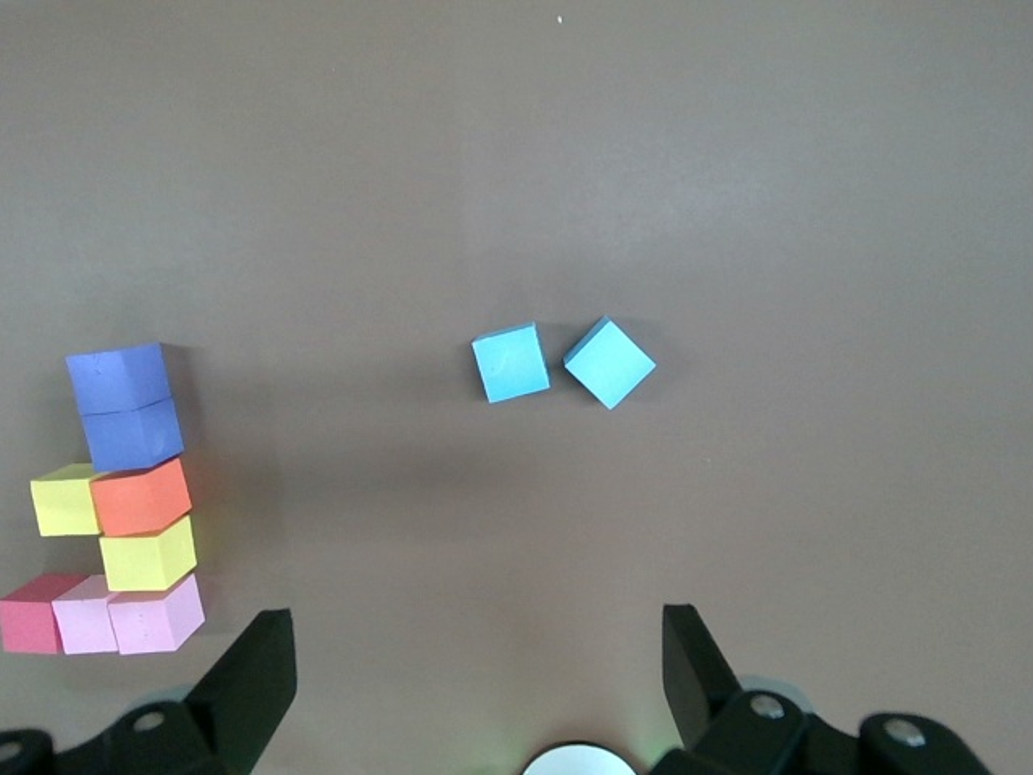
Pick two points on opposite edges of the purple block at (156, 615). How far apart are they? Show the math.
Actual span ~ 6.6 cm
Edges: (151, 593), (166, 651)
Apparent span = sqrt((166 - 151)**2 + (651 - 593)**2) = 60 px
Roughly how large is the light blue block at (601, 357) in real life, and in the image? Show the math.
Actual span ~ 6.5 cm
Edges: (583, 339), (633, 387)
Apparent span = sqrt((633 - 583)**2 + (387 - 339)**2) = 69 px
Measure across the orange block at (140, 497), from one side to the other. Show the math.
Actual span ~ 6.7 cm
Edges: (134, 471), (150, 532)
Apparent span = sqrt((150 - 134)**2 + (532 - 471)**2) = 63 px
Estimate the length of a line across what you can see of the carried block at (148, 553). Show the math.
Actual span ~ 6.1 cm
Edges: (144, 534), (158, 589)
Apparent span = sqrt((158 - 144)**2 + (589 - 534)**2) = 57 px
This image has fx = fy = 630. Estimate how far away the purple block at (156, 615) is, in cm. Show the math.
Depth = focal length * actual span / apparent span = 630 * 6.6 / 60 = 69.3 cm
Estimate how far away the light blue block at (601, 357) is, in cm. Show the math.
Depth = focal length * actual span / apparent span = 630 * 6.5 / 69 = 59.3 cm
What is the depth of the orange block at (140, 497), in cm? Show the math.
Depth = focal length * actual span / apparent span = 630 * 6.7 / 63 = 67.0 cm
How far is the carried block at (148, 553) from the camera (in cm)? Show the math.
Depth = focal length * actual span / apparent span = 630 * 6.1 / 57 = 67.4 cm
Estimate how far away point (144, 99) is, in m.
0.608
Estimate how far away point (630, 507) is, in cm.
66.3
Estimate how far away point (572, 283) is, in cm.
62.0
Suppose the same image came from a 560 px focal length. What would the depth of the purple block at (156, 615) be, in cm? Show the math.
Depth = focal length * actual span / apparent span = 560 * 6.6 / 60 = 61.6 cm
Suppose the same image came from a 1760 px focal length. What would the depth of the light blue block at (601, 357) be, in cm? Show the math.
Depth = focal length * actual span / apparent span = 1760 * 6.5 / 69 = 165.8 cm
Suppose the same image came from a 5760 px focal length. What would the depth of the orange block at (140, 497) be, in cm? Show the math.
Depth = focal length * actual span / apparent span = 5760 * 6.7 / 63 = 612.6 cm
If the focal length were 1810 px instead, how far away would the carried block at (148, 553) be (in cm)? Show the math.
Depth = focal length * actual span / apparent span = 1810 * 6.1 / 57 = 193.7 cm
